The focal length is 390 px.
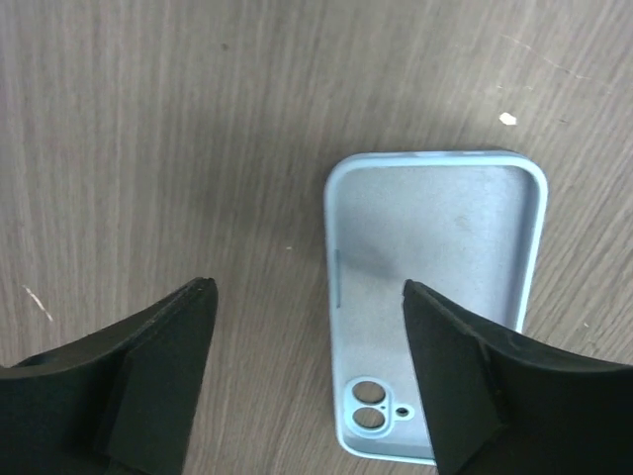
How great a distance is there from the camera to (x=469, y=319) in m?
0.100

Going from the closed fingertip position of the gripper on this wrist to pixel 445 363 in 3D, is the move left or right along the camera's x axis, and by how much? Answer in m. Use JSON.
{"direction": "right", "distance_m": 0.037}

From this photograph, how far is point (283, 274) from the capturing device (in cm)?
17.2

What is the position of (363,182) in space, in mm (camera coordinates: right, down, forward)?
(18, -22, 149)

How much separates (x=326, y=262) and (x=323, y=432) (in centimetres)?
10.3

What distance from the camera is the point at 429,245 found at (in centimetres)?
15.4

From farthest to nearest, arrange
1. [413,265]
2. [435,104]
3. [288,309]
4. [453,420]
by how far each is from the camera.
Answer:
[288,309] > [413,265] > [435,104] > [453,420]

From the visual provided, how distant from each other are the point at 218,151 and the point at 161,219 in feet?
0.140

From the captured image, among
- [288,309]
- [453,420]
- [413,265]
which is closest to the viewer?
[453,420]

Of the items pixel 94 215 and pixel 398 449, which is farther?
pixel 398 449

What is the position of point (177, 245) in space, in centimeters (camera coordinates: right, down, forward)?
(-6.3, 0.3, 17.5)

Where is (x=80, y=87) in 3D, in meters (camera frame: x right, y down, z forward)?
(-0.094, -0.060, 0.153)

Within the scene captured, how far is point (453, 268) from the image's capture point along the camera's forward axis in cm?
15.6

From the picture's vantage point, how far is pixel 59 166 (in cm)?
16.9

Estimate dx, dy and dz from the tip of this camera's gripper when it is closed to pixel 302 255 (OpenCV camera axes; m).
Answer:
(-0.003, -0.011, 0.017)

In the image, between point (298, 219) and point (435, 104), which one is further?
point (298, 219)

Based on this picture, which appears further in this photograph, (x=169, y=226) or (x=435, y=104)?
(x=169, y=226)

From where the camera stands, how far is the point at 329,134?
144 millimetres

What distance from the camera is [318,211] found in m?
0.157

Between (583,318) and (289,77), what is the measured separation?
14.9 centimetres

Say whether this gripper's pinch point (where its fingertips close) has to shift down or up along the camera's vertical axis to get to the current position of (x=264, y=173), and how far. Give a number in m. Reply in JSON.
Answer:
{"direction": "up", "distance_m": 0.044}

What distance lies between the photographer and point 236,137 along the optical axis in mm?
150

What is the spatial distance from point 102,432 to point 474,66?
141mm

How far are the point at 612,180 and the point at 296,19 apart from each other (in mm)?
122

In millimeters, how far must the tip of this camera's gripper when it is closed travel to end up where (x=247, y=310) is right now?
47

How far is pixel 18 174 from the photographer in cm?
17.5

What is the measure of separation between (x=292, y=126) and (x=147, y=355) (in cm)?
9.5
